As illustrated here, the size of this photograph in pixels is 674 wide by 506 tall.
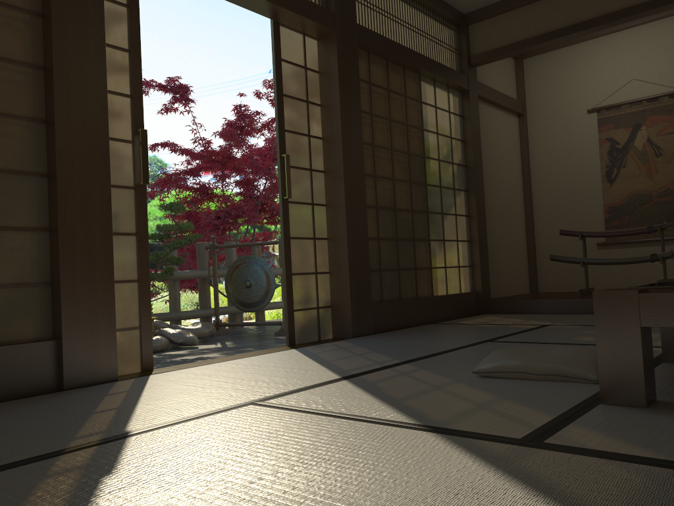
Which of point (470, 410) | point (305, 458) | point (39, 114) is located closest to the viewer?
point (305, 458)

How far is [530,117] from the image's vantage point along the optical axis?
6865 millimetres

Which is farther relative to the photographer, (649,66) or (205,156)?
(205,156)

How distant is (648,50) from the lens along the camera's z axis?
606cm

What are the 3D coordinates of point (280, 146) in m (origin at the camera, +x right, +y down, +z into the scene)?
(-0.39, -0.73, 4.00)

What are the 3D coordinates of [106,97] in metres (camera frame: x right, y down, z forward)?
(-1.12, -0.75, 2.84)

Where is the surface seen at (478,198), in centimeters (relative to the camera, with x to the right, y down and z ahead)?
(141, -54, 580)

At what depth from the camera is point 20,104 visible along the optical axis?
2622 millimetres

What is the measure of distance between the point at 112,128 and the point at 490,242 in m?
4.16

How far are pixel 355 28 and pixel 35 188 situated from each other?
8.94ft

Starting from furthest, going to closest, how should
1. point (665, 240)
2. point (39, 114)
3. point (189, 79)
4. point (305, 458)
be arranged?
1. point (189, 79)
2. point (665, 240)
3. point (39, 114)
4. point (305, 458)

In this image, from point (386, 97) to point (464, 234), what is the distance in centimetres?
164

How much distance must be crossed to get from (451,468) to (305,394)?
986 millimetres

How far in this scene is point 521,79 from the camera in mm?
6859

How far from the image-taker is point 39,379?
101 inches

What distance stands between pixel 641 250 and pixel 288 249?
4101 millimetres

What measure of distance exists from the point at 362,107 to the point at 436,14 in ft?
5.56

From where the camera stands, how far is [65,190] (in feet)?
8.72

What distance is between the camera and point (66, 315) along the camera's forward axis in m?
2.62

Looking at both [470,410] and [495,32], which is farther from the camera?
[495,32]

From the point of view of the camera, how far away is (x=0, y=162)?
2.54 m

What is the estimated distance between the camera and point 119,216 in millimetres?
3071
